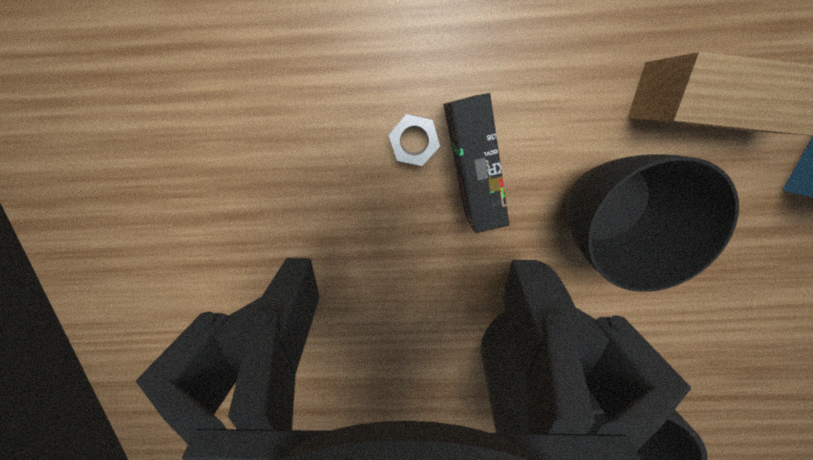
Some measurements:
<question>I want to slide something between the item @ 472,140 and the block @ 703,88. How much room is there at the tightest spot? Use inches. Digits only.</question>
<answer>2.5</answer>
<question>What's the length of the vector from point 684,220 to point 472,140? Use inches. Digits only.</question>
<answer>3.8</answer>
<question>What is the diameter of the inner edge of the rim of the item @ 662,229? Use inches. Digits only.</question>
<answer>2.0</answer>
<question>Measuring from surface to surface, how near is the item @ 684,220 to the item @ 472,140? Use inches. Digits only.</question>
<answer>1.0</answer>
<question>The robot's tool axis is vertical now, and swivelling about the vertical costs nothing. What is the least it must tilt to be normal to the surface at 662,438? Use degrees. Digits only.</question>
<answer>87</answer>
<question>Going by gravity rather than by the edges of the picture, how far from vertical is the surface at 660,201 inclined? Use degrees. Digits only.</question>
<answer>19</answer>
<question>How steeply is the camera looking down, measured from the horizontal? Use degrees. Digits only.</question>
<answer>69</answer>
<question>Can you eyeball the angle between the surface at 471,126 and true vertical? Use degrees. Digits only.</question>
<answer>90</answer>
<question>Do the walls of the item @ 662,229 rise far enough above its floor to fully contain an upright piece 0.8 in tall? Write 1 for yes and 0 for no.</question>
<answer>1</answer>
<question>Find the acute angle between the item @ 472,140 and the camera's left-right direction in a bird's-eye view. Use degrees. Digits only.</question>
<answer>76</answer>
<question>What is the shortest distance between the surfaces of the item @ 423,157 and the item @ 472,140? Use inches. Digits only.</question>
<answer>0.2</answer>
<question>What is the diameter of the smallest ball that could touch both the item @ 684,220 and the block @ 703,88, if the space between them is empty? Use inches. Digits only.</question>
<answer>0.5</answer>
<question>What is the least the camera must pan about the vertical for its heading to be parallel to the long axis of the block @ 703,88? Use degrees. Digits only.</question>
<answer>86</answer>
